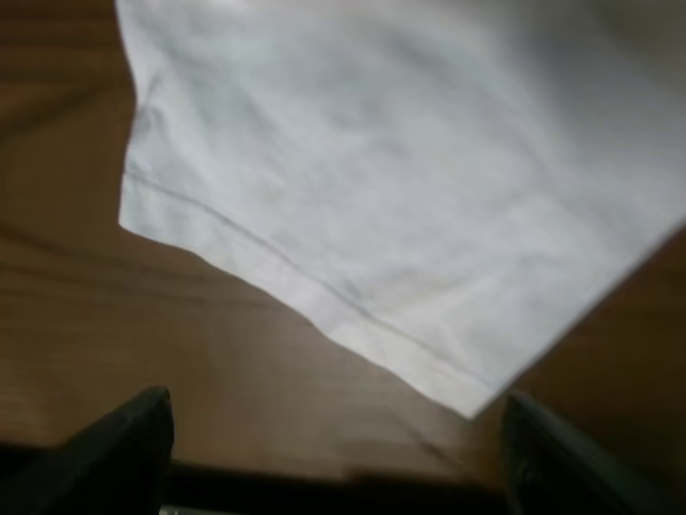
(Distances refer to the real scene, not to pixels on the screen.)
1. How far apart, point to point, are the spot at <599, 223> and the spot at <135, 361>?
21 centimetres
2. I'm wondering how far the spot at <509, 275> is from the spot at <247, 87>.
11 centimetres
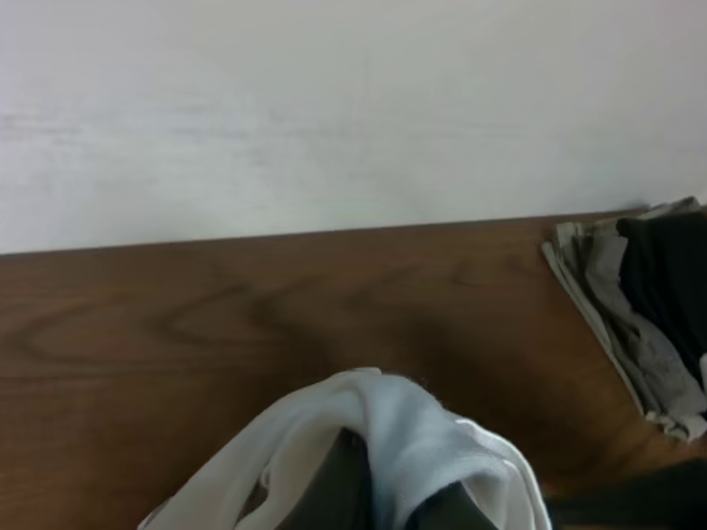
3. How far apart, point to point, are the spot at <370, 72> and the spot at <16, 258>?
38 centimetres
4. I'm wondering how far the spot at <379, 253> is from the spot at <95, 468>.
35 centimetres
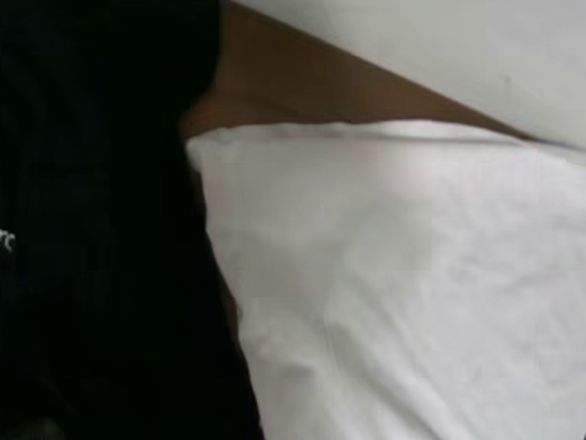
5. How far apart, point to point, are the spot at <481, 259> and the spot at <20, 133>?
31 centimetres
6. I'm wondering how far the spot at <91, 148> is from the spot at <474, 219>.
27 centimetres
